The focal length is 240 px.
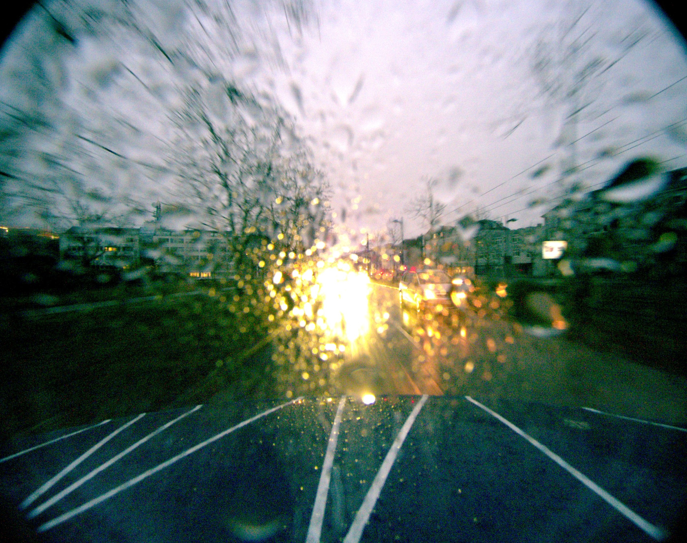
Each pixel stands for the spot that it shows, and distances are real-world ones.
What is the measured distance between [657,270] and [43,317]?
44948mm

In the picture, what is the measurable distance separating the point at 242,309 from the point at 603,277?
1545 inches

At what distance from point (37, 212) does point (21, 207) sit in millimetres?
299

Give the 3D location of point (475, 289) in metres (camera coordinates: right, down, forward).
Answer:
(10.01, 1.16, 18.41)

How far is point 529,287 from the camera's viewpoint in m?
19.1

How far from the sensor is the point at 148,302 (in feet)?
44.1

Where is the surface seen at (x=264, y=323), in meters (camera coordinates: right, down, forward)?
(-2.58, 1.58, 7.72)

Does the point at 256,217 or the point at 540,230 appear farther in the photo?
the point at 540,230

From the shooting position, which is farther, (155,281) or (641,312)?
(155,281)

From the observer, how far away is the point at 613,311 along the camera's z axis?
8.27m

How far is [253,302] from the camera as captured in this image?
1284cm

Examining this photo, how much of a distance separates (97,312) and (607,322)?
1764cm

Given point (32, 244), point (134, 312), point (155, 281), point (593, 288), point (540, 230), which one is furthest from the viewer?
point (540, 230)

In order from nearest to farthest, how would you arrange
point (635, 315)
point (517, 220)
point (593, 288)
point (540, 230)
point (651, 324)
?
1. point (651, 324)
2. point (635, 315)
3. point (593, 288)
4. point (517, 220)
5. point (540, 230)

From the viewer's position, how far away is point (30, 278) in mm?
20219

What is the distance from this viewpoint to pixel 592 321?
666cm

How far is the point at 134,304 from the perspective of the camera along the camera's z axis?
12.6 meters

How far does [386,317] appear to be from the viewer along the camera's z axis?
872 centimetres

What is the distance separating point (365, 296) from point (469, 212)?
1865 centimetres

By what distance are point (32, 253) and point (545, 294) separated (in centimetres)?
4482

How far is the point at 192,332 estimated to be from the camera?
22.0 ft

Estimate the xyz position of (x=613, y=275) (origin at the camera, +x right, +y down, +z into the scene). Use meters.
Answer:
(31.00, 0.14, 27.83)

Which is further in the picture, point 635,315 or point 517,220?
point 517,220
